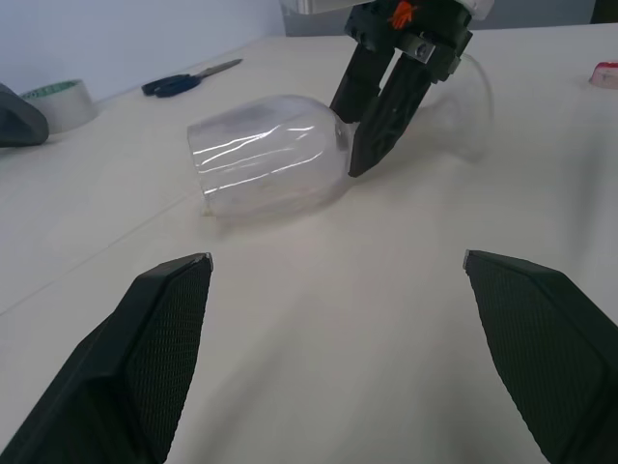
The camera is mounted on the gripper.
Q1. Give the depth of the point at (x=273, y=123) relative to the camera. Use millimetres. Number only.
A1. 224

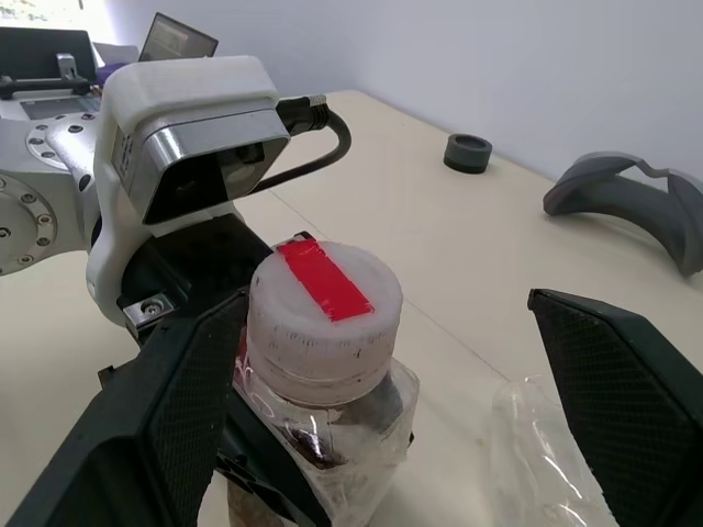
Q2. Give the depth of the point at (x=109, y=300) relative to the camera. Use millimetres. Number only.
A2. 152

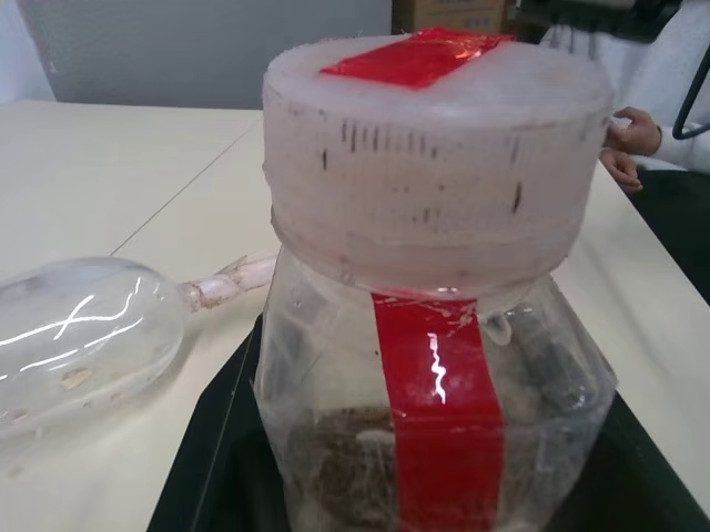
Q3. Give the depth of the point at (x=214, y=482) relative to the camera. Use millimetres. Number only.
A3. 55

